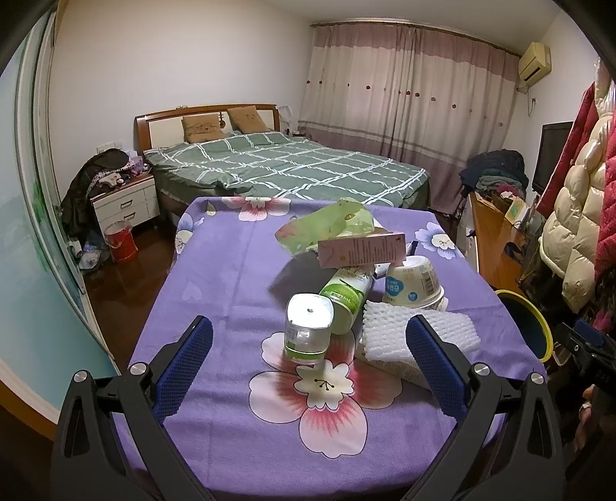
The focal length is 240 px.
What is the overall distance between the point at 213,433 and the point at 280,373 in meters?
0.10

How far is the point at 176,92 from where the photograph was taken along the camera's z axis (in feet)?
5.48

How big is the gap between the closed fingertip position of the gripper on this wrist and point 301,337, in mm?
95

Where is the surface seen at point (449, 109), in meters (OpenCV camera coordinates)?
(1.767, -1.768, 2.098)

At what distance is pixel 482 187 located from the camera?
5.583 feet

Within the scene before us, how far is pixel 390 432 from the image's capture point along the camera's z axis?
0.18m

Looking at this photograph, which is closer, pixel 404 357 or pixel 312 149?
pixel 404 357

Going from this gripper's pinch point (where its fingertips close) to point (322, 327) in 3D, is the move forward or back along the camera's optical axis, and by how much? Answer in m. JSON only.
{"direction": "forward", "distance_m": 0.081}

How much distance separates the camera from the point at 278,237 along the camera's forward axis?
13.32 inches

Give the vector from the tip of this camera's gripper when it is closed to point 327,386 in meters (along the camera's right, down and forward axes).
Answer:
(0.023, 0.106, 0.093)

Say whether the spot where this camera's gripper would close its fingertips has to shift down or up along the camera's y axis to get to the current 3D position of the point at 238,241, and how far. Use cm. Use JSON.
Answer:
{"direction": "up", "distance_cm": 5.9}

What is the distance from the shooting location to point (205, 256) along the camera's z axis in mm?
394

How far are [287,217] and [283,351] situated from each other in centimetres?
34.5

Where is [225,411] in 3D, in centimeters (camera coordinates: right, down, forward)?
(-8.0, 15.6, 18.8)

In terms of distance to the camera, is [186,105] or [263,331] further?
[186,105]

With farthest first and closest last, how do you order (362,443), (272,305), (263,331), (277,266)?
(277,266) > (272,305) > (263,331) > (362,443)

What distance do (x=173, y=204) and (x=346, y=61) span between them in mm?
2958

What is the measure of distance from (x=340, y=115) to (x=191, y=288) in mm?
3368

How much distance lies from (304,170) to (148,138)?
151.9cm

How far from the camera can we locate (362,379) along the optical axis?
233mm

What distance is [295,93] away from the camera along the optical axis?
9.659 feet

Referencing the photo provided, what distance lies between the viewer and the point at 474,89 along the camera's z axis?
1771mm

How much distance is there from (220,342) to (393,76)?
11.139 feet

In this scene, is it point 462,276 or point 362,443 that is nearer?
point 362,443

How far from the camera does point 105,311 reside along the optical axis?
3.417 feet

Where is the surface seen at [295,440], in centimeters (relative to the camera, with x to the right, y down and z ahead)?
(-0.9, 17.5, 17.2)

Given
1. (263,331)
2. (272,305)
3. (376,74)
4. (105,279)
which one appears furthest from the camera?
(376,74)
